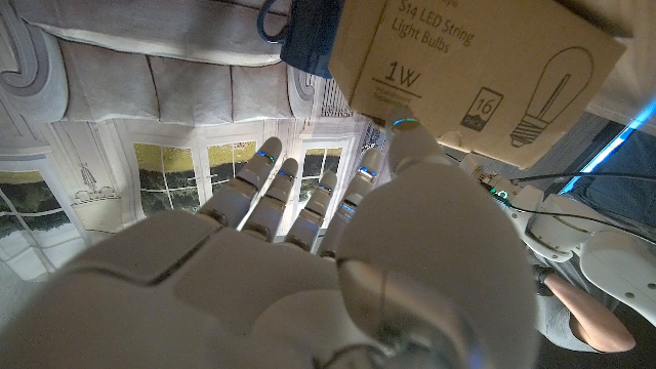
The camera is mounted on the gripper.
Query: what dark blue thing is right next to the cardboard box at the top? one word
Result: mug
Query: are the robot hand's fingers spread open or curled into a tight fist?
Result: The fingers are extended and open rather than in a tight fist.
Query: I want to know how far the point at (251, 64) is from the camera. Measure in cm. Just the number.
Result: 60.7
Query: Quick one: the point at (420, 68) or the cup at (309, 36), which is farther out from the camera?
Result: cup at (309, 36)
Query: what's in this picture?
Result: A pale robot hand reaches toward a cardboard box of LED string light bulbs with a dark blue mug beside it, over a surface printed with a sofa and windows, and a person's arm is visible at the right.
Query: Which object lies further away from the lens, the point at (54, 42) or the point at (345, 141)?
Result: point at (345, 141)
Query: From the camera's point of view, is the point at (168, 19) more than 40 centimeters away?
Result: yes
